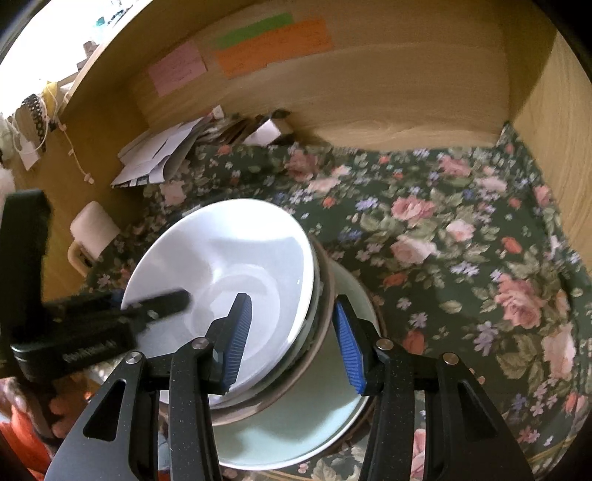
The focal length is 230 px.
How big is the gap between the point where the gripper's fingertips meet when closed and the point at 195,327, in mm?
84

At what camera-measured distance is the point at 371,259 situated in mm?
217

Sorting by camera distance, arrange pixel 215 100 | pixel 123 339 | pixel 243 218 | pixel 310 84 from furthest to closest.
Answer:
pixel 215 100 → pixel 310 84 → pixel 243 218 → pixel 123 339

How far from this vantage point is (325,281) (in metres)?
0.116

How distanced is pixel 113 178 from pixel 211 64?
0.312 meters

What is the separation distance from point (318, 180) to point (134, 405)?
0.352 m

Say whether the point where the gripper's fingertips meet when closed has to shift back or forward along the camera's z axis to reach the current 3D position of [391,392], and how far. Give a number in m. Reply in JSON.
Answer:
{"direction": "back", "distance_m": 0.077}

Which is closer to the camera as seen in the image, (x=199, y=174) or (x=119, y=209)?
(x=199, y=174)

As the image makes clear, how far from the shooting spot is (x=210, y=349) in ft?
0.242

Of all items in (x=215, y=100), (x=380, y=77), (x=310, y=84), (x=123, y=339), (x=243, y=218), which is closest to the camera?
(x=123, y=339)

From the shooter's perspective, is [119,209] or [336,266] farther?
[119,209]

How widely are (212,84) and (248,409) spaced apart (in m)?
0.491

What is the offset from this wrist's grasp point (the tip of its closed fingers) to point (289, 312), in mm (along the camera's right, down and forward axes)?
(-1, 4, 4)

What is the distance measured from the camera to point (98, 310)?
0.133m

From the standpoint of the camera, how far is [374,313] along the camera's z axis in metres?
0.148

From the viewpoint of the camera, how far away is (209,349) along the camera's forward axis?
0.073 metres

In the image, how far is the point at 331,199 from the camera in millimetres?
304

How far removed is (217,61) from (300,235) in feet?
1.340

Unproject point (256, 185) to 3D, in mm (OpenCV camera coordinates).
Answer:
(-58, -105, 386)

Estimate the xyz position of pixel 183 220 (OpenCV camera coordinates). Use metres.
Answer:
(-0.087, -0.021, 0.172)

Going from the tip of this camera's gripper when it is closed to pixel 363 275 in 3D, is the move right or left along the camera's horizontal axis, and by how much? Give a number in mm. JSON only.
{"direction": "right", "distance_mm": 68}

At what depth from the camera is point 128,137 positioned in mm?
392

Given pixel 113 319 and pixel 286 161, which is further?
pixel 286 161

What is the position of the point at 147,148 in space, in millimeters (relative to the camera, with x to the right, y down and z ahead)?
(-293, -201, 374)

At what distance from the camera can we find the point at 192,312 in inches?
6.51

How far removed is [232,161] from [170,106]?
0.262 metres

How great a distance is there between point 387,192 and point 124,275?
0.452 meters
